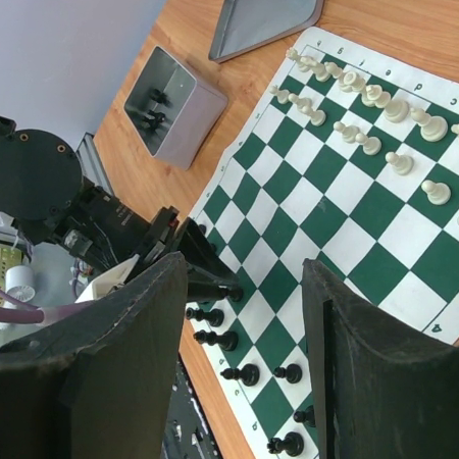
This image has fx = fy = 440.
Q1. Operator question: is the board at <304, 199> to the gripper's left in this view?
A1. No.

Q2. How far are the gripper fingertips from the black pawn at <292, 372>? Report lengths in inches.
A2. About 9.4 inches from the black pawn at <292, 372>.

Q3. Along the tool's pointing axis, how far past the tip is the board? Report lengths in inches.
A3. Roughly 7.5 inches.

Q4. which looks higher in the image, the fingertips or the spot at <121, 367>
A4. The fingertips are higher in the image.

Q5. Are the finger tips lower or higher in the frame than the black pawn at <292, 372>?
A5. In the frame, the finger tips appear higher than the black pawn at <292, 372>.

